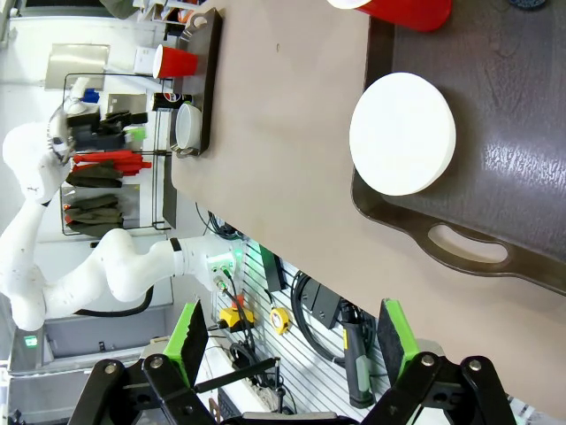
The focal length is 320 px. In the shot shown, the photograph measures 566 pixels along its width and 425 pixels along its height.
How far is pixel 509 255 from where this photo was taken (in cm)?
23.3

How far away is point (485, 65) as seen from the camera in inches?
9.25

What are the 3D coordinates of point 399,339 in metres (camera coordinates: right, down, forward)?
(0.042, 0.044, 0.106)

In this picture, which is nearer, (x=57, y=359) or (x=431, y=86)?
(x=431, y=86)

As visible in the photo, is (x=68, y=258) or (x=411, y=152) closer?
(x=411, y=152)

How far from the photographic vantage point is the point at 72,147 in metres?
0.546

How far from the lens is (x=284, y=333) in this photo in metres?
0.813

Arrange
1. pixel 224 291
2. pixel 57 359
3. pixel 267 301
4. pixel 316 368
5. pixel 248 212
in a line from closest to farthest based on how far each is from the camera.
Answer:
pixel 248 212 → pixel 316 368 → pixel 267 301 → pixel 224 291 → pixel 57 359

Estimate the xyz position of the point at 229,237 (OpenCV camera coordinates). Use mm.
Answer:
(-168, 56, 985)

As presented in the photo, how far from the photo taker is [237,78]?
63.1 cm

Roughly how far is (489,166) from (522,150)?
0.037 m

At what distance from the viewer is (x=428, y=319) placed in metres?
0.319

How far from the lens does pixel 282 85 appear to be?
504 millimetres

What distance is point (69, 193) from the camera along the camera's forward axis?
3.577 m

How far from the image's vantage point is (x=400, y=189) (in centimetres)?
27.6

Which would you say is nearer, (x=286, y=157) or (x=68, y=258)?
(x=286, y=157)

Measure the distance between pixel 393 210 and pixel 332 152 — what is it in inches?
5.03

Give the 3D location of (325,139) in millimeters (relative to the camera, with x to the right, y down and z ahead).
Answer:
(58, -112, 437)

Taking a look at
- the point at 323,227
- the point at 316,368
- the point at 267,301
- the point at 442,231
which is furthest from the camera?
the point at 267,301

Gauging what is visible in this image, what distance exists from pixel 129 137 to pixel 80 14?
3.781 m

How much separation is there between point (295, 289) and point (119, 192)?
13.143 ft

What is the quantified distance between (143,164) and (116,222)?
87.4 cm

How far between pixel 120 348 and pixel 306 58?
507.2 cm
